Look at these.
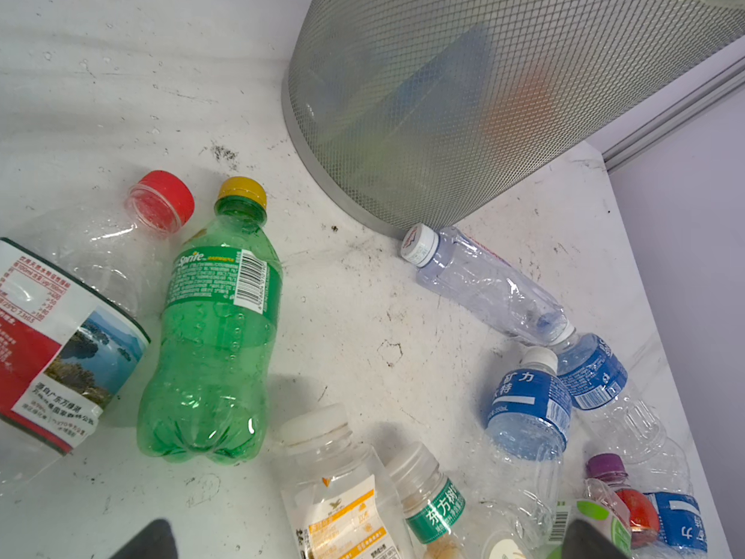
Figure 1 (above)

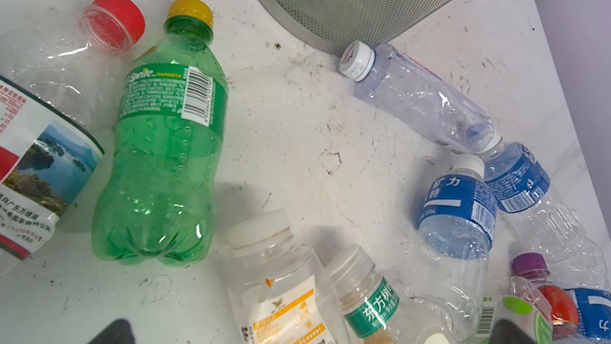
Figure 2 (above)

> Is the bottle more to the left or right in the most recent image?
Left
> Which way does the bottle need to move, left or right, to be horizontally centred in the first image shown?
Right
